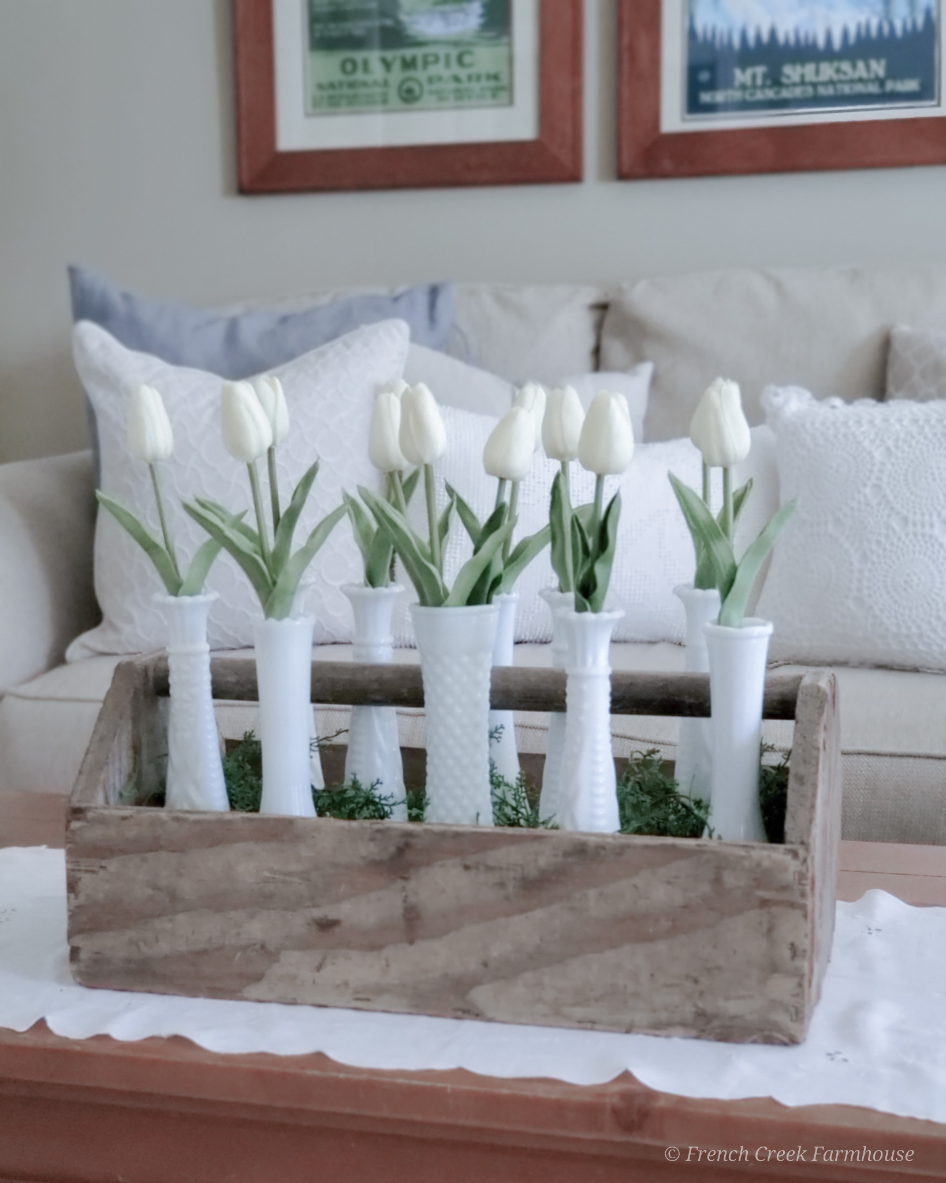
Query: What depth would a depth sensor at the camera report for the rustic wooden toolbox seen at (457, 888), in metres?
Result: The camera sees the rustic wooden toolbox seen at (457, 888) at a depth of 1.29 metres.
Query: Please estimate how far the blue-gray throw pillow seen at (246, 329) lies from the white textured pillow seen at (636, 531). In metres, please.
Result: The vector from the blue-gray throw pillow seen at (246, 329) to the white textured pillow seen at (636, 531) has a length of 0.66 metres.
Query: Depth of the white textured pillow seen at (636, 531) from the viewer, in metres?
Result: The depth at the white textured pillow seen at (636, 531) is 2.30 metres.
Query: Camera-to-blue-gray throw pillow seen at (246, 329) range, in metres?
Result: The range from the camera to the blue-gray throw pillow seen at (246, 329) is 2.61 metres.
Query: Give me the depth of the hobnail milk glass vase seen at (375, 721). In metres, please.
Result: The distance between the lens and the hobnail milk glass vase seen at (375, 721) is 1.45 metres.
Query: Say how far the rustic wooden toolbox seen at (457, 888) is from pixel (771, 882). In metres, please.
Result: The Euclidean distance from the rustic wooden toolbox seen at (457, 888) to pixel (771, 882) measures 0.21 metres.
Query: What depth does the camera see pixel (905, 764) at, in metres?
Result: The photo places pixel (905, 764) at a depth of 1.95 metres.
